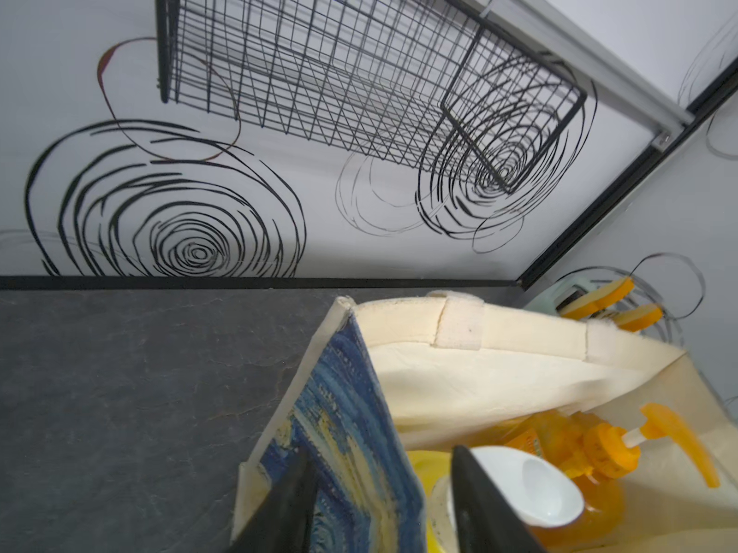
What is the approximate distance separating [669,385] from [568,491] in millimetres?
227

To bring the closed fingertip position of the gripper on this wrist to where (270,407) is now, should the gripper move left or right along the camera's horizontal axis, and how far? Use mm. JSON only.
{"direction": "left", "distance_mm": 123}

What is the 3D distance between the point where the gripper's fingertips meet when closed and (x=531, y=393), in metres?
0.208

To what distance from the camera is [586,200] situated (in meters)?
0.657

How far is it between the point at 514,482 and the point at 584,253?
29.87 inches

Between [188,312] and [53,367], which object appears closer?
[53,367]

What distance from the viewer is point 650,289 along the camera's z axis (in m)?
0.599

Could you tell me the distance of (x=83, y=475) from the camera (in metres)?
0.285

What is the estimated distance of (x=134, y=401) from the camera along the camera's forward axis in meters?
0.333

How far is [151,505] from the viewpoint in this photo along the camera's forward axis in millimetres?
288

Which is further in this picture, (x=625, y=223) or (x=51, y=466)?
(x=625, y=223)

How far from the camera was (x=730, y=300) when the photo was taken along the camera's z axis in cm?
50.2

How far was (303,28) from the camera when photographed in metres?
0.298

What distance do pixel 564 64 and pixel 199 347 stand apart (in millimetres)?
592

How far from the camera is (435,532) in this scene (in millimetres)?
151

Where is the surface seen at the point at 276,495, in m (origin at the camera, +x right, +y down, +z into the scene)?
(-0.021, 0.048, 0.072)

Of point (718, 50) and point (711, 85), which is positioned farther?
point (711, 85)

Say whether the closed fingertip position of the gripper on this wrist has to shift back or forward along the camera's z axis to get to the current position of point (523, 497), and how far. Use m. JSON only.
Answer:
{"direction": "forward", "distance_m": 0.022}

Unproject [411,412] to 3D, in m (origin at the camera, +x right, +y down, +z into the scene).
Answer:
(0.030, 0.089, 0.215)

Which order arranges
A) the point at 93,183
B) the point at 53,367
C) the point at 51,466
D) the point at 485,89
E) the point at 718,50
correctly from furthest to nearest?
the point at 718,50 → the point at 485,89 → the point at 93,183 → the point at 53,367 → the point at 51,466

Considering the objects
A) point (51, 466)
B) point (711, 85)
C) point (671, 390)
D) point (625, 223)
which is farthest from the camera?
point (625, 223)

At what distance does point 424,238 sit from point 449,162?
0.150 m

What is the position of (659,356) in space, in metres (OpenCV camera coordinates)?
(0.261, 0.068, 0.266)

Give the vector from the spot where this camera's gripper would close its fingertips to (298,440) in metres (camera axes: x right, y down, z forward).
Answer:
(-0.044, 0.036, 0.082)

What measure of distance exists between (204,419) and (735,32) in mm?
891

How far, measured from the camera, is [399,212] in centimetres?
53.0

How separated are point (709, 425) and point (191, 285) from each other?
573 mm
